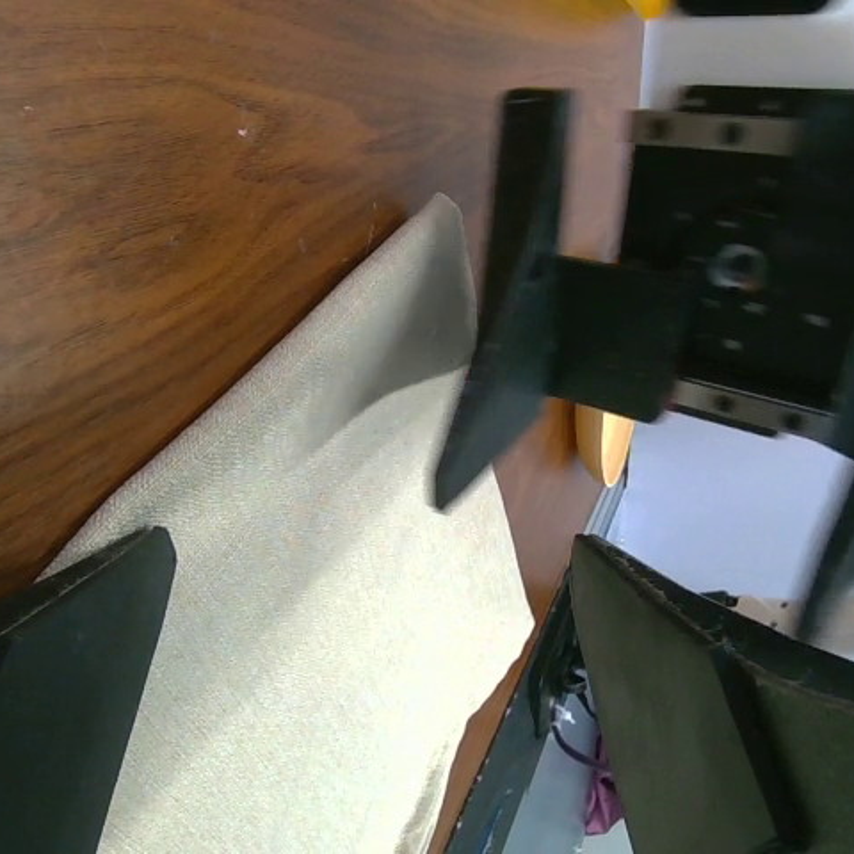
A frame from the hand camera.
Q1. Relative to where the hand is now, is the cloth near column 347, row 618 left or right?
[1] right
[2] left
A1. 2

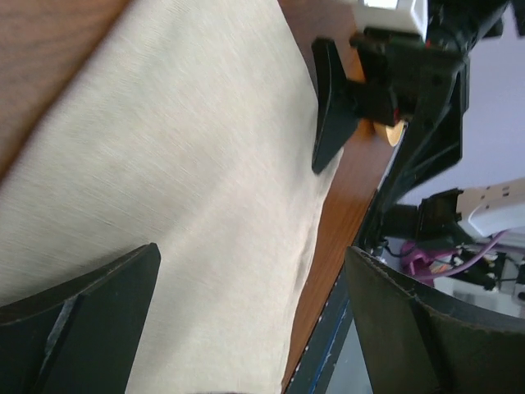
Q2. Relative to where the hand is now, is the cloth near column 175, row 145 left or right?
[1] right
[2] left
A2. 2

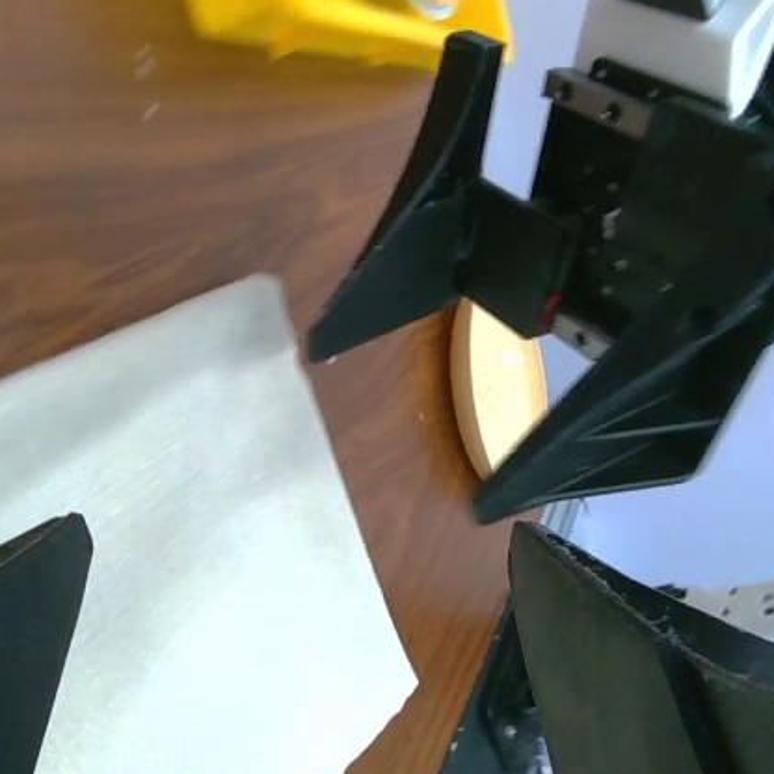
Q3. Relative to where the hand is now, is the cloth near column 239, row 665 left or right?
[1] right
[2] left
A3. 2

